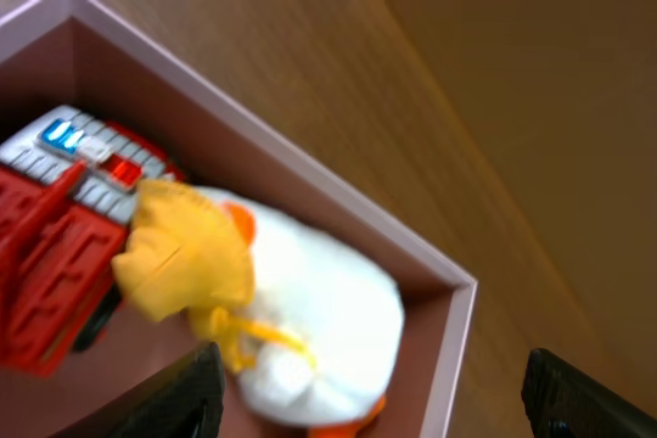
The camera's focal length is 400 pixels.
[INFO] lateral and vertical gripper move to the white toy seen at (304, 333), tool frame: Left 3.0 cm; down 3.4 cm
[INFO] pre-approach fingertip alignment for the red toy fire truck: Left 9.7 cm; up 3.6 cm
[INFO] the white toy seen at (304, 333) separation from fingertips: 6.6 cm
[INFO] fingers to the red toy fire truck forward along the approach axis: 4.7 cm
